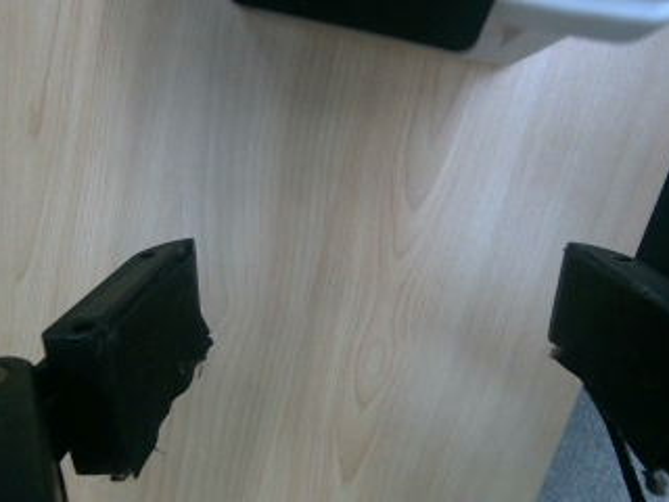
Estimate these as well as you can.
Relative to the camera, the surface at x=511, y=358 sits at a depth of 27 centimetres.
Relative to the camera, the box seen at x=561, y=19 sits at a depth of 12 centimetres.
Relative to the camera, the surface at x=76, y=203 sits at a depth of 27 centimetres.
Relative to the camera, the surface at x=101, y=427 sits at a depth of 7 centimetres.
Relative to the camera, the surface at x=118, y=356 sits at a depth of 7 centimetres.
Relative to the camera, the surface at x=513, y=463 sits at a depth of 28 centimetres.
